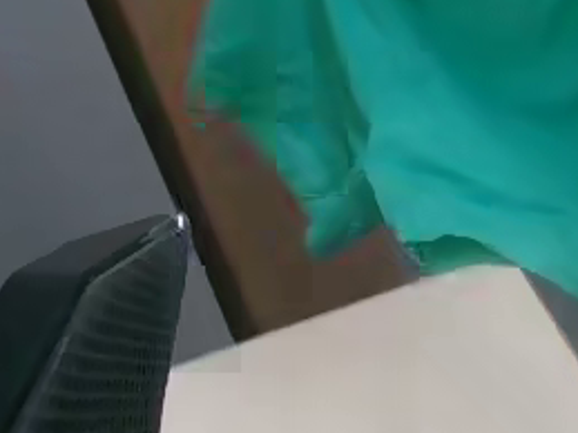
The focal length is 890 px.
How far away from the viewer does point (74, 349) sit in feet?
0.249

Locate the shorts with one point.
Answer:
[487,47]

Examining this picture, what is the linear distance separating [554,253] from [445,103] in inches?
4.03

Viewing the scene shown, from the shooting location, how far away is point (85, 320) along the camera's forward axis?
79 mm

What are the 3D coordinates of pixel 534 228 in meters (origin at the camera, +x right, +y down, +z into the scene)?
(0.133, 0.007, 0.468)

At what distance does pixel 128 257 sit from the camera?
9.1 centimetres

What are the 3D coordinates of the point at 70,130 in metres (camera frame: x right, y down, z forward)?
(-0.210, -0.085, 0.898)

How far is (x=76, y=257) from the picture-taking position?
89 millimetres

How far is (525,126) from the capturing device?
485mm

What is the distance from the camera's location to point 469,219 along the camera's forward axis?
468 millimetres

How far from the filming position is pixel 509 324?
1.412ft

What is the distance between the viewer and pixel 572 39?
46.1 cm
